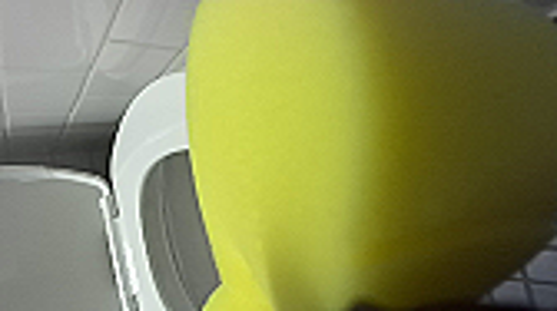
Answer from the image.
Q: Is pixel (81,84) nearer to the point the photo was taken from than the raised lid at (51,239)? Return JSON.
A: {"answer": true}
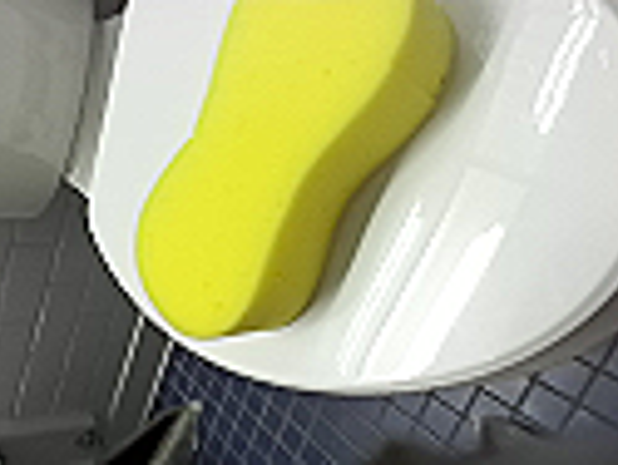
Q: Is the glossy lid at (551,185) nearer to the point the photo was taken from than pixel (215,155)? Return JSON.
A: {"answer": true}
